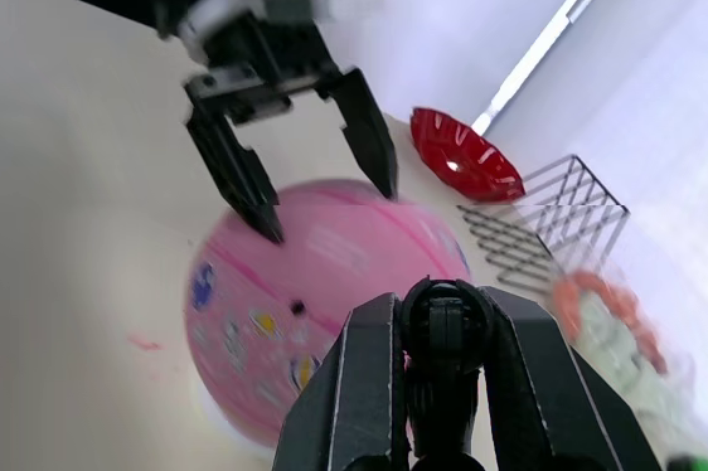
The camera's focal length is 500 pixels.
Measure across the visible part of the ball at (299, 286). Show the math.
Actual size ≈ 14.8 cm
Edge pixels: (199, 373), (397, 203)
Size in the image = √((397 - 199)² + (373 - 203)²) = 261 px
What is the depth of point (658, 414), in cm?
55.5
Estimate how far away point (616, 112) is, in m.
0.879
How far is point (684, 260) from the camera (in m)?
0.785
